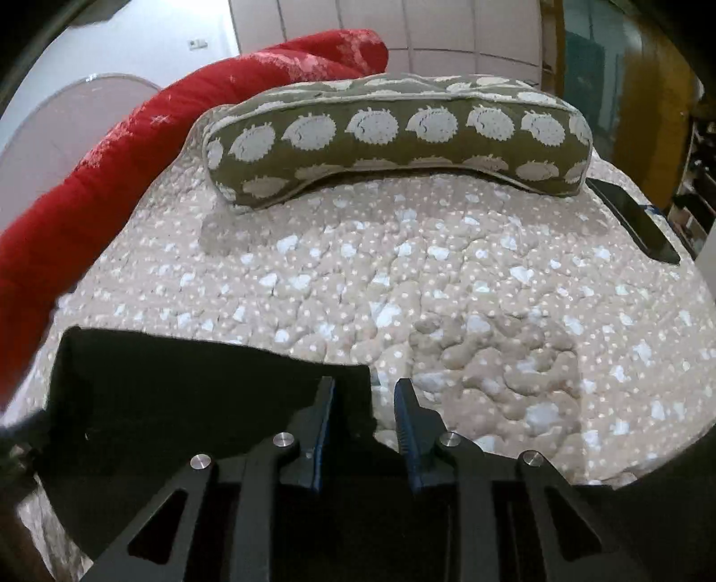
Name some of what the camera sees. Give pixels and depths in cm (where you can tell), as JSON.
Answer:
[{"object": "dark phone", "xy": [636, 219]}, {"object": "pants", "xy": [179, 389], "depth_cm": 12.8}]

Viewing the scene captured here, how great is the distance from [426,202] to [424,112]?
0.260ft

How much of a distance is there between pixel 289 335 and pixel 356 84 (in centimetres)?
30.6

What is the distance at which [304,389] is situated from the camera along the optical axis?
120 mm

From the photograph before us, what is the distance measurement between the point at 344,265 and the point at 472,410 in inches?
4.61

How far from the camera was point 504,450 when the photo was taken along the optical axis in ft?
0.32

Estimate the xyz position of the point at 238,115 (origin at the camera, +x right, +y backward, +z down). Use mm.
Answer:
(-109, -180, -180)

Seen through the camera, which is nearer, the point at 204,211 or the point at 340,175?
the point at 340,175

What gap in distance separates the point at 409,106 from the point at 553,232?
0.15 m

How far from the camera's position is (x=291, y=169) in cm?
21.0

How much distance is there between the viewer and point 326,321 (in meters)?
0.15

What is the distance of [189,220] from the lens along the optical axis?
281mm

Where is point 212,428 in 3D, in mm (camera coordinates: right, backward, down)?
(-72, -113, 54)

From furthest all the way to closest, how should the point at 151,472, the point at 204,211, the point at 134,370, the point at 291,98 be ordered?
the point at 204,211
the point at 291,98
the point at 134,370
the point at 151,472

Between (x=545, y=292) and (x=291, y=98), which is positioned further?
(x=291, y=98)

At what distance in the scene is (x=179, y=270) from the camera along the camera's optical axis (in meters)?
0.21

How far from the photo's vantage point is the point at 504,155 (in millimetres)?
185

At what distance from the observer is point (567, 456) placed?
0.09 m
